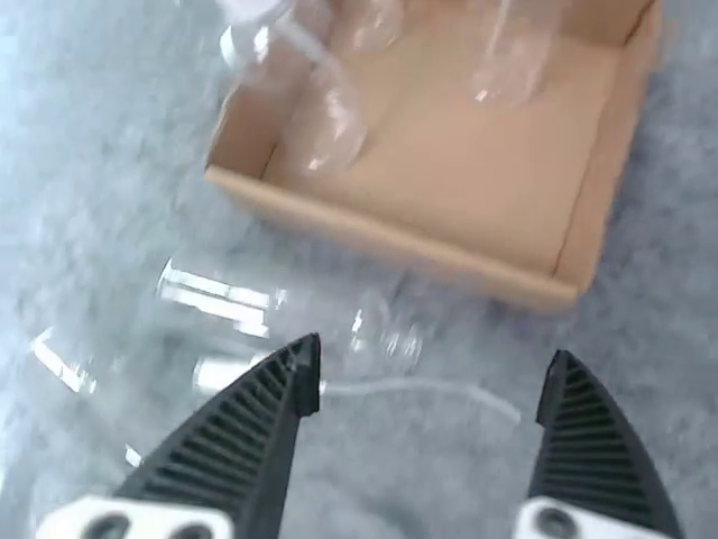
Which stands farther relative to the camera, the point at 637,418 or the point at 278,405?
the point at 637,418

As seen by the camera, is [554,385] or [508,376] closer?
[554,385]

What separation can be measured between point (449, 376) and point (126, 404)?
15.4 centimetres

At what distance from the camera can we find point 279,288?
250mm

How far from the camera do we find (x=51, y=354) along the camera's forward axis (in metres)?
0.253

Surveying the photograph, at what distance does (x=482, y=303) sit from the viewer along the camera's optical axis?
9.40 inches

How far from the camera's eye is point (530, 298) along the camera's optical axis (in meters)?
0.207

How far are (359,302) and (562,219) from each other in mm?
105

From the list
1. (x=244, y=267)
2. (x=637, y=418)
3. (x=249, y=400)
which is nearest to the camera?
(x=249, y=400)

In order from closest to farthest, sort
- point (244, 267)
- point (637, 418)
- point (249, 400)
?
point (249, 400) → point (637, 418) → point (244, 267)

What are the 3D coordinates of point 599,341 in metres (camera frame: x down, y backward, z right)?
(0.032, -0.230, 0.104)

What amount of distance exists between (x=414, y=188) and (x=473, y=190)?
0.097 ft

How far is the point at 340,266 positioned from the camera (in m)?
0.250

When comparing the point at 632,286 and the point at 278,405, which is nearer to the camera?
the point at 278,405

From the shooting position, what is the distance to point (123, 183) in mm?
273

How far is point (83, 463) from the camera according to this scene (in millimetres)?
239

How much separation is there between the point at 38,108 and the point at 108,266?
0.111 meters

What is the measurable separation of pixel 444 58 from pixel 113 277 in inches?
8.16

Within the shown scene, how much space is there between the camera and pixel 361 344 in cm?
24.0

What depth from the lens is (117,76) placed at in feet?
0.953

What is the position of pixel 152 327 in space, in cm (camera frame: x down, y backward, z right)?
(2.8, -25.1, -10.8)

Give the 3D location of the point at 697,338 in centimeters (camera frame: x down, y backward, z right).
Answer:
(3.0, -22.7, 14.6)

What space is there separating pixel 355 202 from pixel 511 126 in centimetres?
8.8
